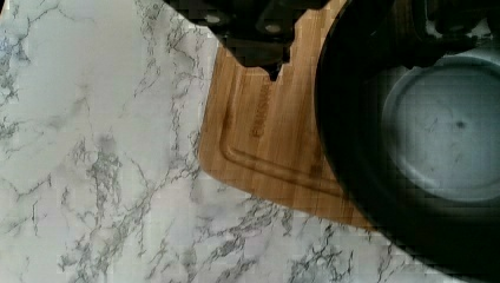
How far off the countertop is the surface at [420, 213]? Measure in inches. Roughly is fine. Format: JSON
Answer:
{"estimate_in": 1}
